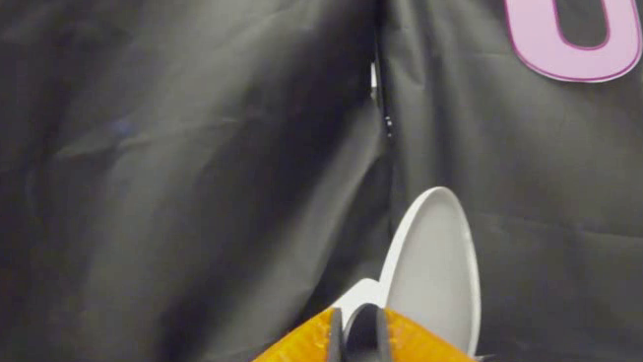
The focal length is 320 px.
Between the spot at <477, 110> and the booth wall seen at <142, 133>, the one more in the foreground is the booth wall seen at <142, 133>.
